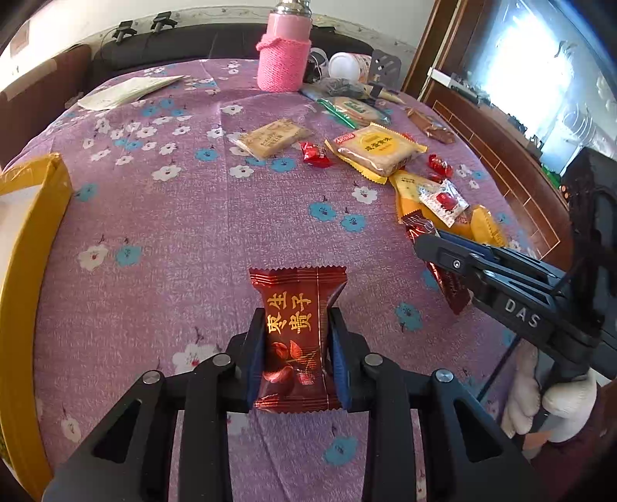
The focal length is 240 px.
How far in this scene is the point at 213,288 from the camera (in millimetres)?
135

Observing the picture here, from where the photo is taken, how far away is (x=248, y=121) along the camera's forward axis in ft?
0.804

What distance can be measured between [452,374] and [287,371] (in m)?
0.067

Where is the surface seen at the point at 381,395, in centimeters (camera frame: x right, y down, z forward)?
(2.6, 4.3, 6.0)

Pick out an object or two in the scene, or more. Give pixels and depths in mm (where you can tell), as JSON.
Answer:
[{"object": "dark red date candy packet", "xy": [296, 340], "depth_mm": 101}, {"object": "bar", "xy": [444, 270]}]

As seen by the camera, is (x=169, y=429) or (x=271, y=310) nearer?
(x=169, y=429)

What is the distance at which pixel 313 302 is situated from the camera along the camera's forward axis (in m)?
0.109

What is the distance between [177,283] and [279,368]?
8.1 centimetres

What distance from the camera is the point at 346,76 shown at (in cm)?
39.9

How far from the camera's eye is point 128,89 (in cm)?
29.7

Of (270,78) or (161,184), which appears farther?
(270,78)

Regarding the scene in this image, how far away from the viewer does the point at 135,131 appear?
0.692 feet

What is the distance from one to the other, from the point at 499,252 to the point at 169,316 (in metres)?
0.229

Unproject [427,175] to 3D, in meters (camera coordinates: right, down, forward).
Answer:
(0.171, -0.102, 0.265)

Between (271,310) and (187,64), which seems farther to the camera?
(187,64)

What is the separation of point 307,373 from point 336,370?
0.013 m

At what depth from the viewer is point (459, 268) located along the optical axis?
11.8 centimetres

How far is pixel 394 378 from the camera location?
6.7 centimetres
